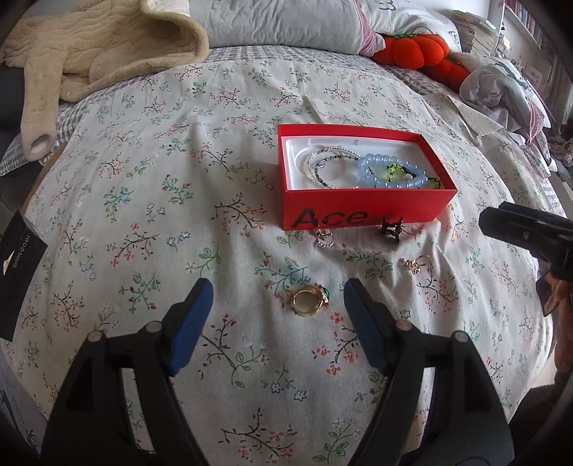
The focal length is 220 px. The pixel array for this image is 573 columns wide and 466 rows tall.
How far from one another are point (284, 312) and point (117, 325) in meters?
0.15

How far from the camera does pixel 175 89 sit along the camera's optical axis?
14.08 inches

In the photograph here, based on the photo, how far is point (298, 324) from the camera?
0.16 meters

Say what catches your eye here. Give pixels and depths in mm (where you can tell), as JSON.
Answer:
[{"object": "ring", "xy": [308, 302]}, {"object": "pale blue bead bracelet", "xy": [390, 172]}, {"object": "bedspread", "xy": [179, 200], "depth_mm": 220}, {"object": "box", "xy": [358, 211], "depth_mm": 188}]

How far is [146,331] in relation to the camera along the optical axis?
6.7 centimetres

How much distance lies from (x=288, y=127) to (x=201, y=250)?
0.15 meters

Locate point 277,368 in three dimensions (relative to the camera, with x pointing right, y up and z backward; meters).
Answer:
(0.000, -0.105, -0.139)

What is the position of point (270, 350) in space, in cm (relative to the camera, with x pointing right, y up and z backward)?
(-0.4, -9.4, -14.7)

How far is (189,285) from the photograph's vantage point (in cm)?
17.4

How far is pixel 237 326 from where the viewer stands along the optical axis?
0.522 feet

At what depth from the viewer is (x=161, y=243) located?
7.46 inches

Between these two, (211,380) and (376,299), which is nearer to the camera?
(211,380)

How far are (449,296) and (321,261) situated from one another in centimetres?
13.9

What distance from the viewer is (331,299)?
175mm

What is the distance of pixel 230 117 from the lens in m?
0.33

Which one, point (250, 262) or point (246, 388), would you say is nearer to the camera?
point (246, 388)

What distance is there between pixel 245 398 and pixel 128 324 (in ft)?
0.37

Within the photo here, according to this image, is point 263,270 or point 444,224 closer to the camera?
point 263,270
